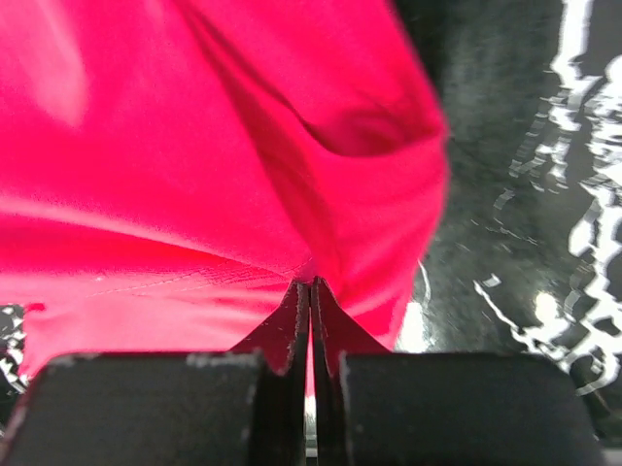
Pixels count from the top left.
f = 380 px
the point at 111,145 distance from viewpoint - 15.4 centimeters.
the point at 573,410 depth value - 3.1 centimeters.
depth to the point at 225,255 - 16.3 centimeters.
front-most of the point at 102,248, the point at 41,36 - The point at 41,36.
